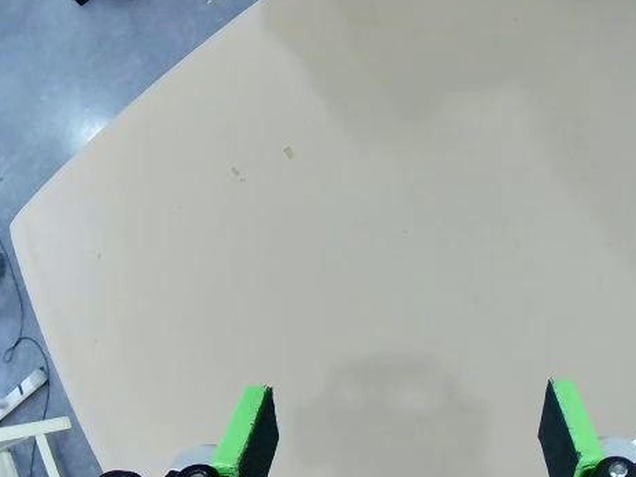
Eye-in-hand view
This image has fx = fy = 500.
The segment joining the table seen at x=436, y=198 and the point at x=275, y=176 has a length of 15.6 centimeters.
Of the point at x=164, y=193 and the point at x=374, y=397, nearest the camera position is the point at x=374, y=397.
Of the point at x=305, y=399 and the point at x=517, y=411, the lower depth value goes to the point at x=517, y=411.
